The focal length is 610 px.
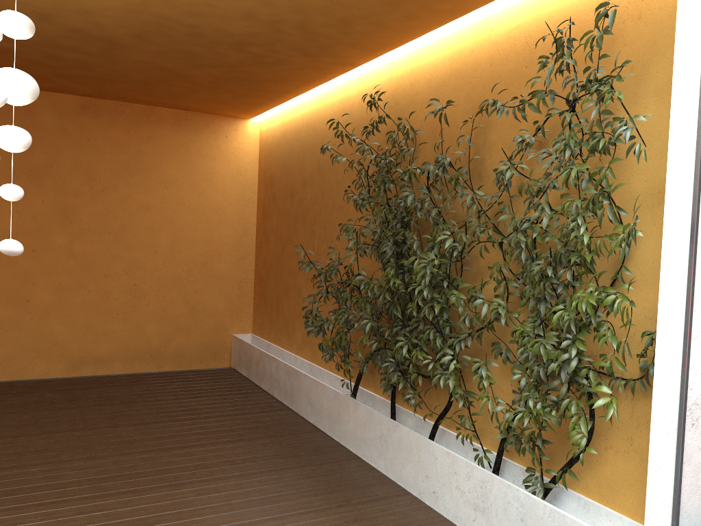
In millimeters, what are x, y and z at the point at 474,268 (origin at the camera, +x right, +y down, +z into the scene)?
(768, 36, 3754)

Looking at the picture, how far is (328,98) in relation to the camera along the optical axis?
568cm

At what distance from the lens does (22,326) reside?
6302 mm

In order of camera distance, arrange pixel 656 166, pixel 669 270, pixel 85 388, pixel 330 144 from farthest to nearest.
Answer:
pixel 85 388, pixel 330 144, pixel 656 166, pixel 669 270

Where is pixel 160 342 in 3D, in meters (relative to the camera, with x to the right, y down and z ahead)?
(-2.18, 0.91, 6.96)

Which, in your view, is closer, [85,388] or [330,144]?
[330,144]

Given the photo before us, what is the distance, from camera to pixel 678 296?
7.57ft

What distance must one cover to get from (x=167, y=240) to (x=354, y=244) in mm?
3609

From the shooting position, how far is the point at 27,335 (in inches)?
249

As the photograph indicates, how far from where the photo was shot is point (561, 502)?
3.08 m

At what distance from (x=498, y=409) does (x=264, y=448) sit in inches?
85.6

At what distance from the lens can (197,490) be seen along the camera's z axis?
3.78 meters

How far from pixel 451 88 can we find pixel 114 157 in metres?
4.17

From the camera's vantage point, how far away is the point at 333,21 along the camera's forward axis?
3897 mm

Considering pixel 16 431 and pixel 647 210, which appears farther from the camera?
pixel 16 431

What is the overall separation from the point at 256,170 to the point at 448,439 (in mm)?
4502

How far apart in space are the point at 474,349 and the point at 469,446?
1.95ft

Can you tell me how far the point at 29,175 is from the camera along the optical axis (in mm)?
6254

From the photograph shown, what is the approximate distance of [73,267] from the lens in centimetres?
650

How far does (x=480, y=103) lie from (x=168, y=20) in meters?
2.12

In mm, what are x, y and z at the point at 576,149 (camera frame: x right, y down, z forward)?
(1004, -503, 2693)

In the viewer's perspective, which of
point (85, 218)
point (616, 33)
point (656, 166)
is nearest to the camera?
point (656, 166)

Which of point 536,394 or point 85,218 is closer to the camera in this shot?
point 536,394
